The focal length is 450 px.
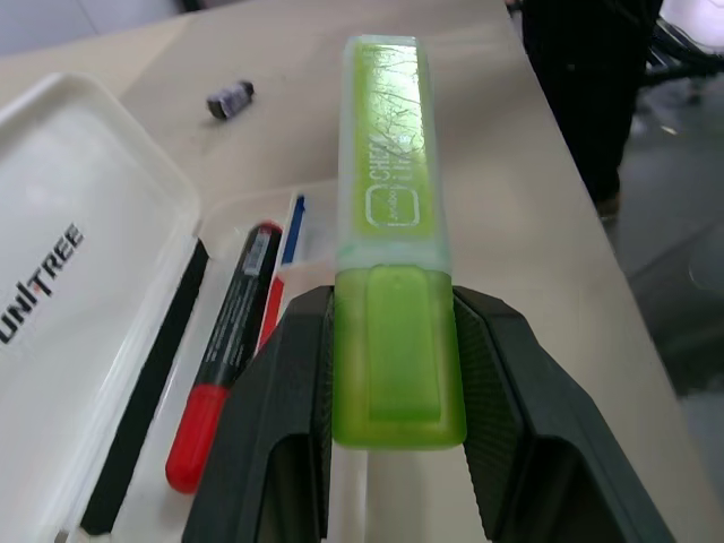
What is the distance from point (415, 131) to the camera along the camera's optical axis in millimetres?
122

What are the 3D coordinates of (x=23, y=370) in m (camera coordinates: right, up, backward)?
(-0.099, -0.028, -0.128)

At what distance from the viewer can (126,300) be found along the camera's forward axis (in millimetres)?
171

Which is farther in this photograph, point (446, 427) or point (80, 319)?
point (80, 319)

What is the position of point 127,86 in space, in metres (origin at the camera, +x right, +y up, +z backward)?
(-0.242, 0.194, -0.453)

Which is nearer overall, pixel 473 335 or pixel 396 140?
pixel 473 335

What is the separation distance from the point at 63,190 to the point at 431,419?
15.5 cm

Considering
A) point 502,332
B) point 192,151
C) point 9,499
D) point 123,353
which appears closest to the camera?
point 502,332

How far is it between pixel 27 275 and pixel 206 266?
0.281 feet

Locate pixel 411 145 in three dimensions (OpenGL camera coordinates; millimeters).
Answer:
(13, 34, -119)

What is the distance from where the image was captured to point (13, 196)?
0.462 feet

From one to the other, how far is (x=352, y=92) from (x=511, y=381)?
98 mm

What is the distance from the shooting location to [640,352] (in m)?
0.15

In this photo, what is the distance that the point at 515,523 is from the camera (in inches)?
2.72

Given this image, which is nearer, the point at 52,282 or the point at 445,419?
the point at 445,419

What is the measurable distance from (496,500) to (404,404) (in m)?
0.02

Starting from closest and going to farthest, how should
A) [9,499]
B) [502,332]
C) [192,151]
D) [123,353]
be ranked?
[502,332]
[9,499]
[123,353]
[192,151]

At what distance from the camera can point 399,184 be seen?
111 mm

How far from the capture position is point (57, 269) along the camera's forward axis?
0.15 metres

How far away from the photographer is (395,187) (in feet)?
0.36

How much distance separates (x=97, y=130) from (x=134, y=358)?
0.10 m

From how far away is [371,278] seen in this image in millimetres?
96

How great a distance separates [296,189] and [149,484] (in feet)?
0.53
